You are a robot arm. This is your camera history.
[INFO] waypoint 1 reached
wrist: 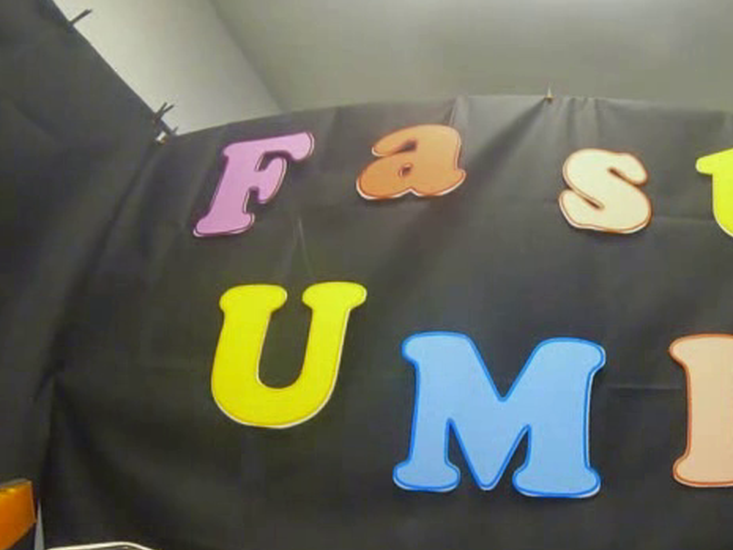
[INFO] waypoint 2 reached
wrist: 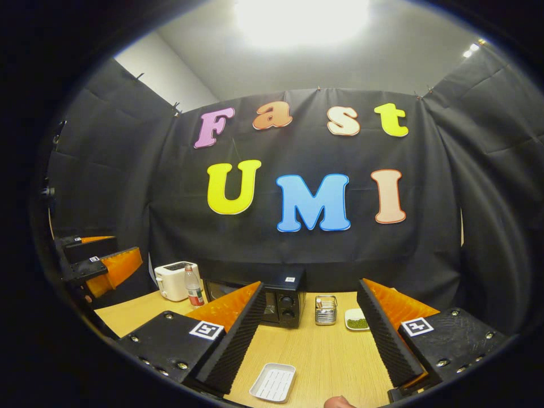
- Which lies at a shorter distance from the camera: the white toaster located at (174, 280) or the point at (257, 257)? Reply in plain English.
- Of the white toaster located at (174, 280) and the point at (257, 257), nearest the camera position is the white toaster located at (174, 280).
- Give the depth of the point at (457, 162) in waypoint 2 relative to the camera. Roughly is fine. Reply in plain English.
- The point at (457, 162) in waypoint 2 has a depth from the camera of 529 millimetres.
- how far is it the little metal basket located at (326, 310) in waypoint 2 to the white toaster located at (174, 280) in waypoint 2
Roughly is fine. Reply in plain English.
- The vector from the little metal basket located at (326, 310) in waypoint 2 to the white toaster located at (174, 280) in waypoint 2 has a length of 597 millimetres.
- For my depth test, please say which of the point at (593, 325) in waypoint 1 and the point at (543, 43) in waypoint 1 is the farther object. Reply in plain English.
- Between the point at (593, 325) in waypoint 1 and the point at (543, 43) in waypoint 1, the greater distance from the camera belongs to the point at (543, 43) in waypoint 1.
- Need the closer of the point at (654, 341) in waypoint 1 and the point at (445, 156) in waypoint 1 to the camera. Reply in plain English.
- Weighing the point at (654, 341) in waypoint 1 against the point at (445, 156) in waypoint 1 for camera distance, the nearer is the point at (654, 341) in waypoint 1.
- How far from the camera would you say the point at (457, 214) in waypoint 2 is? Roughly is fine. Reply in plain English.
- The point at (457, 214) in waypoint 2 is at a depth of 541 millimetres.
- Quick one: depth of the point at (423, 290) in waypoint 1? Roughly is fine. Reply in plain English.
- The picture puts the point at (423, 290) in waypoint 1 at a depth of 925 millimetres.
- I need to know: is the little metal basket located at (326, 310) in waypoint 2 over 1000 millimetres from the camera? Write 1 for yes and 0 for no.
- 0
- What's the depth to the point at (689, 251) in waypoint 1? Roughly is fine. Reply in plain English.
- Looking through the camera, the point at (689, 251) in waypoint 1 is about 802 millimetres away.
